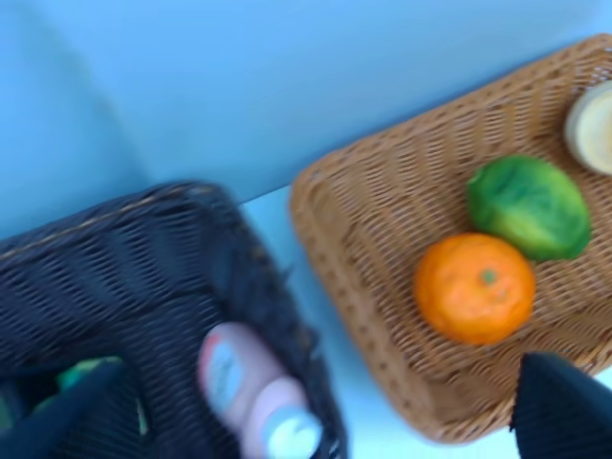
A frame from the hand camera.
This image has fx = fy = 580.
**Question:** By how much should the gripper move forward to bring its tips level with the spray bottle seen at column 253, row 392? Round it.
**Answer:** about 14cm

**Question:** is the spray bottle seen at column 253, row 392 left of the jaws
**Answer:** yes

